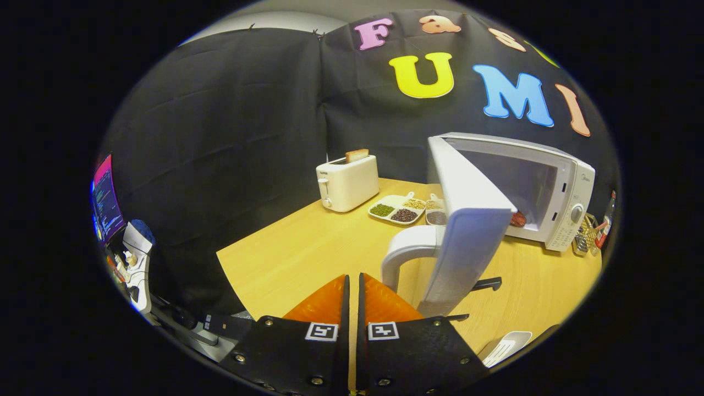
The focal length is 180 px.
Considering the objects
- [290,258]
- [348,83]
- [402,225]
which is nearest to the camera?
[290,258]

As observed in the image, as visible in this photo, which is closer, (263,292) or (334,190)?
(263,292)

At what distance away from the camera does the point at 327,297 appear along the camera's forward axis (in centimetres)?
10.2

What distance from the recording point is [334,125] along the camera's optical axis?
2.969 feet

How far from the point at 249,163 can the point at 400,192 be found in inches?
26.28

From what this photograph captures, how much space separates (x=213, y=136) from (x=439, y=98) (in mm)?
983

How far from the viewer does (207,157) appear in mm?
536

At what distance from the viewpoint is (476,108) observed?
51.0 centimetres

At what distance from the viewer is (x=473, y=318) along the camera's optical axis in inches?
6.78

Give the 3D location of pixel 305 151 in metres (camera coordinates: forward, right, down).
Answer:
(0.883, -0.270, -0.324)

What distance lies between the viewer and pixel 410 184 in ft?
2.350

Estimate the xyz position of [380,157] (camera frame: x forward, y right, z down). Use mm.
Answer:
(861, 116, -274)

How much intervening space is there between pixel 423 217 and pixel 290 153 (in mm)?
708

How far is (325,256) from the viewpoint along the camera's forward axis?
15.04 inches

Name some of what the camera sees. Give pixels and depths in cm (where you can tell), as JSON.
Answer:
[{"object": "white toaster", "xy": [347, 183], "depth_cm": 52.1}, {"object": "food", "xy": [518, 220]}, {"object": "monitor", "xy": [105, 201]}, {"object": "microwave door", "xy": [467, 220]}, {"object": "wooden table", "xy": [286, 264], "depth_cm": 36.6}]

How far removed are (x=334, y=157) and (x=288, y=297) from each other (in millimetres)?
894

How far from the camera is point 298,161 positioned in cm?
87.4

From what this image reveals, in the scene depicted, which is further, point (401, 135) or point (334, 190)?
point (401, 135)
